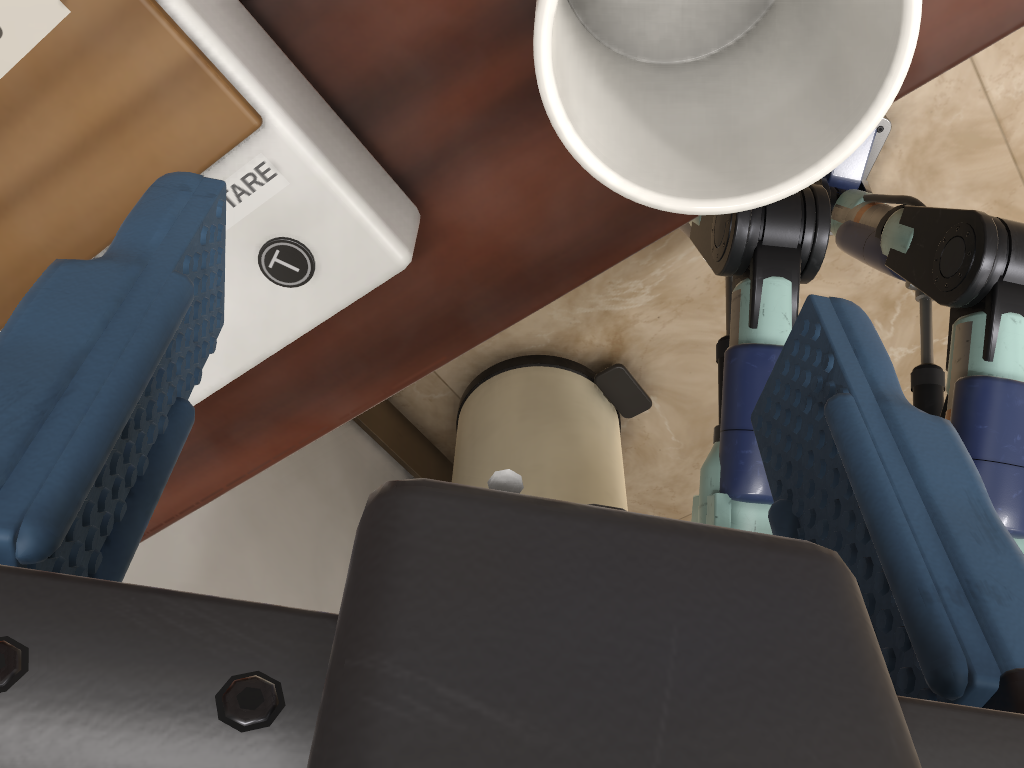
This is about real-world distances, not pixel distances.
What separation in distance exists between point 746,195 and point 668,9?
90 millimetres

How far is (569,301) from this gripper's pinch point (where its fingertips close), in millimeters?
1146

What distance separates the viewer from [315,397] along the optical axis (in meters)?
0.38

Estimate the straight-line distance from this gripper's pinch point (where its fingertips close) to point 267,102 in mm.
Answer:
142

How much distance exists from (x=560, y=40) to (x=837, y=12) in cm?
6.9

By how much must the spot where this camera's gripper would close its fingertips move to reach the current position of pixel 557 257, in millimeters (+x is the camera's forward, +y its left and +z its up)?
(179, -17, 33)

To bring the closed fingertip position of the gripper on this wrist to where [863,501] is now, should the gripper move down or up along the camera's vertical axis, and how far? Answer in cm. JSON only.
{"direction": "down", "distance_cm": 2.8}

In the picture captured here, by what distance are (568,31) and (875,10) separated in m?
0.08

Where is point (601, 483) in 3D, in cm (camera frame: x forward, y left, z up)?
(118.6, -11.4, -12.7)

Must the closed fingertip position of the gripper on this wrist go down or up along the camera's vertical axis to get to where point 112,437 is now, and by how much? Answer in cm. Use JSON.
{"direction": "down", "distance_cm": 1.9}

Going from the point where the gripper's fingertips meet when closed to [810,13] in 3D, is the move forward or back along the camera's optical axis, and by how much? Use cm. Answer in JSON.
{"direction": "forward", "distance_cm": 8.9}

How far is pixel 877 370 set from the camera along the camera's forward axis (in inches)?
5.44

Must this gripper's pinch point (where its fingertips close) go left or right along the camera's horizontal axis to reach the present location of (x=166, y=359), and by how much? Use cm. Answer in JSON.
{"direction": "left", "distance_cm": 4.7}

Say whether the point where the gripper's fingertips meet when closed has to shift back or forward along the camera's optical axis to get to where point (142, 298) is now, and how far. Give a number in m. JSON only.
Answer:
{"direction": "back", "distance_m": 0.041}

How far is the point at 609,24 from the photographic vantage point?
0.28 metres

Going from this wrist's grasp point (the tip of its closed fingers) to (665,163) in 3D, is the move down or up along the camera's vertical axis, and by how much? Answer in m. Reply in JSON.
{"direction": "up", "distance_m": 0.042}

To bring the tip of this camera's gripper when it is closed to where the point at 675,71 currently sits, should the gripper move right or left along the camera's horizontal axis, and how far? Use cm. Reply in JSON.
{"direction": "right", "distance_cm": 5.0}

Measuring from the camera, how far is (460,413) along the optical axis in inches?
54.48

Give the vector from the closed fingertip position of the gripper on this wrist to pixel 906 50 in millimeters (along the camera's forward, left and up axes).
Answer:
(36, -83, 57)

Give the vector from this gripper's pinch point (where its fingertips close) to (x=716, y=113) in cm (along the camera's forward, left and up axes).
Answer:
(9.5, -5.6, 6.1)
